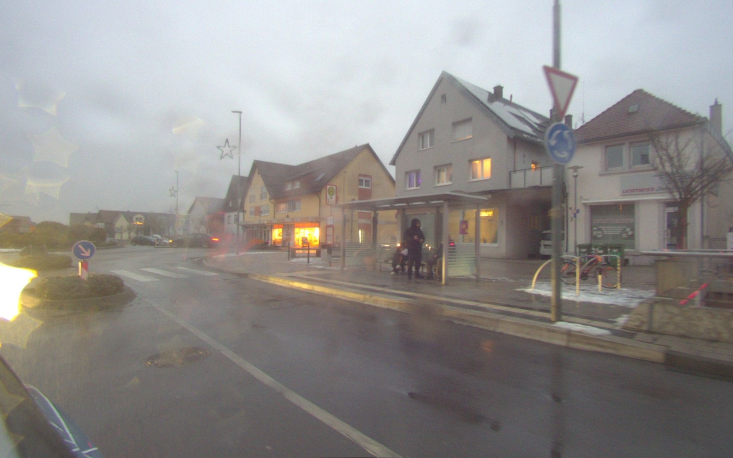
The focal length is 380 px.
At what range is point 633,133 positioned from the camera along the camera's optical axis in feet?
60.2

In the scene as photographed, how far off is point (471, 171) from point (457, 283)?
54.3 ft

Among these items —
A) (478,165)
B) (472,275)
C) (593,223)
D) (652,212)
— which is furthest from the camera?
(478,165)

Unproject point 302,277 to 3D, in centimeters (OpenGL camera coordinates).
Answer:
(-171, -142, -1118)

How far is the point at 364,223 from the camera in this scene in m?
45.2

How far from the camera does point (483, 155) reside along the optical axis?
2411 cm

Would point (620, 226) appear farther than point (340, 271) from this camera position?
Yes

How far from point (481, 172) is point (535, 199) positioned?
3779 millimetres

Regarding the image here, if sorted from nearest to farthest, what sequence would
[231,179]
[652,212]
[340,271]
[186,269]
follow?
[340,271], [186,269], [652,212], [231,179]

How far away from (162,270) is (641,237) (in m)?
21.4

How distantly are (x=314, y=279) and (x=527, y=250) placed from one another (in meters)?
18.3

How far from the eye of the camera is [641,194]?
18264 millimetres

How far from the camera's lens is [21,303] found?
7893 millimetres

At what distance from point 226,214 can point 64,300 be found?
6448cm

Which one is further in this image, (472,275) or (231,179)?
(231,179)

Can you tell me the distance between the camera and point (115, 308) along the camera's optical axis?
8.24 meters

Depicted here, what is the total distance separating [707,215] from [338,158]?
37.0m

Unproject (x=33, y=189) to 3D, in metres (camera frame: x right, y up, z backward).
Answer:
(-6.95, 0.79, -8.09)

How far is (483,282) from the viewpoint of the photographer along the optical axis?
35.1 feet

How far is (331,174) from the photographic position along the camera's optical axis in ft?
143

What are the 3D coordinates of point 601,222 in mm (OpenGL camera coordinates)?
(12466, 280, -19775)

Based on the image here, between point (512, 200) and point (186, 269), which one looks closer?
point (186, 269)

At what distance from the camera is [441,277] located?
34.9 ft
